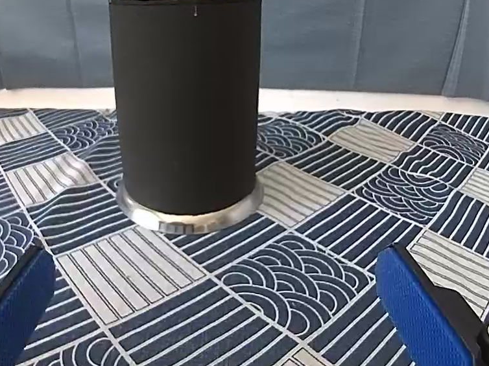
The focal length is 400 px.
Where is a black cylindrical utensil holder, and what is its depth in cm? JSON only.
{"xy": [188, 101], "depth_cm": 24.7}
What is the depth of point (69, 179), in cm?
33.9
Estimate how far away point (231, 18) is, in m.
0.235
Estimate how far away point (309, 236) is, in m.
0.270
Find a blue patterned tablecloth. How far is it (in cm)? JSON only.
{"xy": [212, 328], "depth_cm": 19.9}
